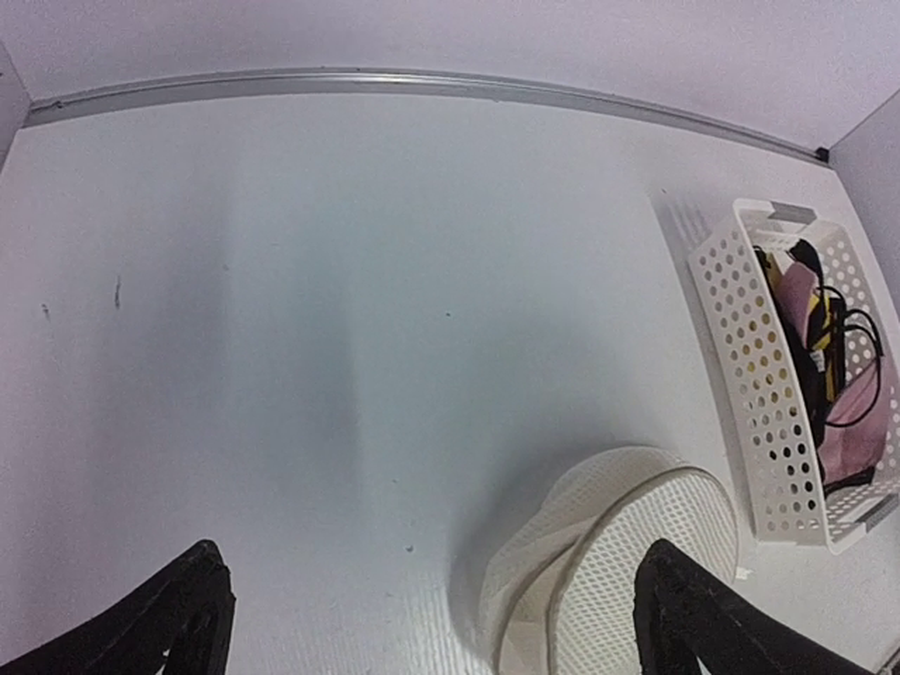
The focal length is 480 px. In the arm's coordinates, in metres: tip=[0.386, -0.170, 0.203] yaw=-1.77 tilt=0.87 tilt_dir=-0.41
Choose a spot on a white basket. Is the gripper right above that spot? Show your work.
White basket: pixel (792, 512)
Where the gripper would land: (360, 540)
Error right in the image: about 0.314 m
Error up in the image: about -0.008 m, after correcting for the viewing angle (in raw pixels, the point is above the landing spot)
Image right, in the arm's axes = (cos(yaw), sin(yaw)) = (cos(-1.77), sin(-1.77)) = (-0.198, -0.980)
Image up, in the arm's axes = (-sin(yaw), cos(yaw)) = (0.980, -0.198)
Move = error right * image right + error up * image up = 0.314 * (-0.198, -0.980) + (-0.008) * (0.980, -0.198) = (-0.070, -0.306) m
Target = tip + move = (0.386, -0.170) + (-0.070, -0.306) = (0.316, -0.476) m
Distance to move = sqrt((-0.070)^2 + (-0.306)^2) = 0.314 m
Lined up (within 0.02 m)? 0.314 >= 0.02, so no
